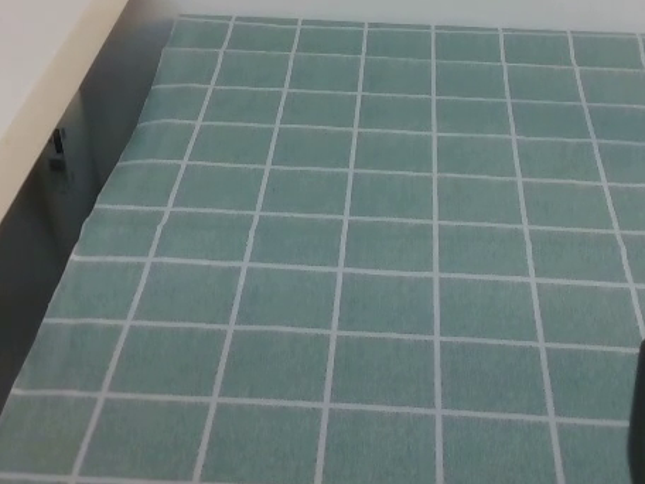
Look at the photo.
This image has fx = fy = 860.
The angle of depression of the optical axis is 43°.
